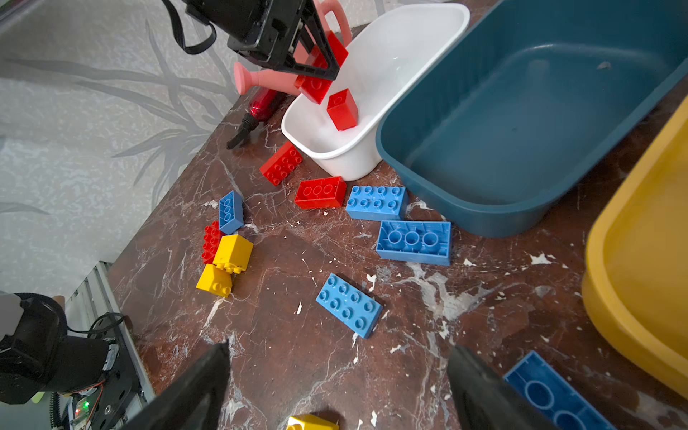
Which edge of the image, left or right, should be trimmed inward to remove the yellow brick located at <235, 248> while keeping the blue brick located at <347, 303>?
left

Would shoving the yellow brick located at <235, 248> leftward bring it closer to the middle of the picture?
no

